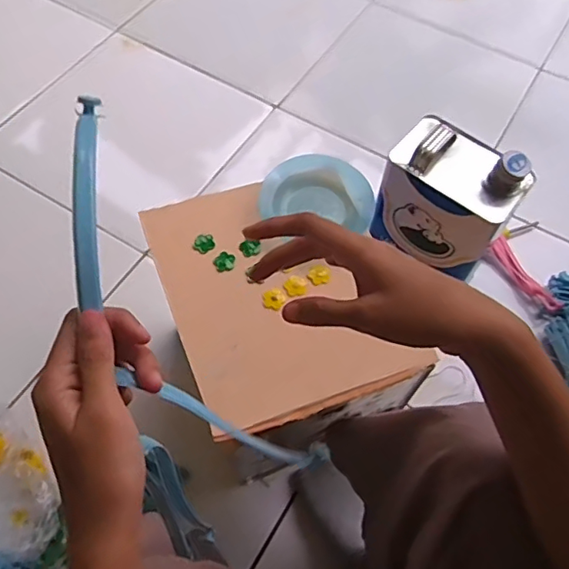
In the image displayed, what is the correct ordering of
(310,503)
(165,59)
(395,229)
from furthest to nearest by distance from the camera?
(165,59) > (395,229) > (310,503)

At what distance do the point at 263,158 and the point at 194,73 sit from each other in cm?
42.7

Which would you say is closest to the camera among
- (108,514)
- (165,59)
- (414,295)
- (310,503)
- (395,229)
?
(108,514)

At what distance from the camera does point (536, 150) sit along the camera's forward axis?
4.088ft

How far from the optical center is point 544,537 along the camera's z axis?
327mm

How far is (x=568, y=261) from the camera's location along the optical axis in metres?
0.905

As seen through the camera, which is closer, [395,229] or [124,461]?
[124,461]

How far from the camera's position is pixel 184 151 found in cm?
120.5

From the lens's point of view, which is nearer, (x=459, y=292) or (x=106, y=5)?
(x=459, y=292)

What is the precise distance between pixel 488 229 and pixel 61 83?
0.892 m

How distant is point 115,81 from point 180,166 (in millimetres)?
213

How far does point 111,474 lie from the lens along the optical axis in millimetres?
262

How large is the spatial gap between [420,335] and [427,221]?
45.4 cm

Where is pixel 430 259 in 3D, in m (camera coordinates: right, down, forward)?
(0.205, -0.035, 0.772)

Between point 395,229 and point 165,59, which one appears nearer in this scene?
point 395,229

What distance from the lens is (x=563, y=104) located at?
3.696 ft

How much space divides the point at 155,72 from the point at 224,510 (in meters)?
0.847

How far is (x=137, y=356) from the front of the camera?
0.287 metres

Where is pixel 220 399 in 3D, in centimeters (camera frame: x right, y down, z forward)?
(-7.5, 13.4, 64.3)

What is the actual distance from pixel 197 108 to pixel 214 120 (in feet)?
0.131

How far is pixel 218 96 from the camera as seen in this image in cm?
111.9

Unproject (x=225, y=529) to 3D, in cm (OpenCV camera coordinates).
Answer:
(-7.3, 30.4, 68.5)

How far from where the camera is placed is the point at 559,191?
127.6 centimetres
